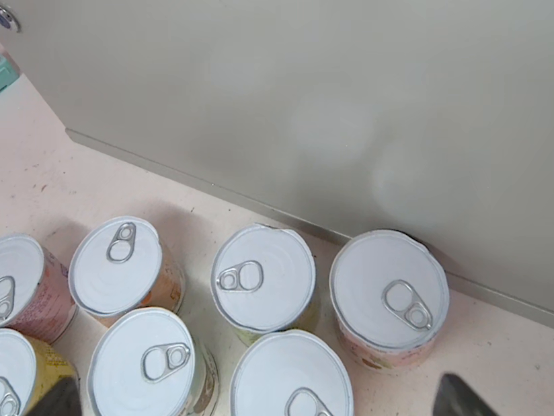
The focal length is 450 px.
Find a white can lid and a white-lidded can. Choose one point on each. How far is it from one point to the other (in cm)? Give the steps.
White can lid: at (291, 386), depth ~ 27.4 cm
White-lidded can: at (152, 375), depth ~ 29.4 cm
Gap across the image ~ 8.9 cm
Depth gap = 29.4 - 27.4 = 2.0 cm
Distance = sqrt(gap across the image**2 + depth gap**2) = sqrt(8.9**2 + 2.0**2) = 9.1 cm
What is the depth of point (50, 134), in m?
0.529
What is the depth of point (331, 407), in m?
0.264
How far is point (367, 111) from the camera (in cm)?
24.1
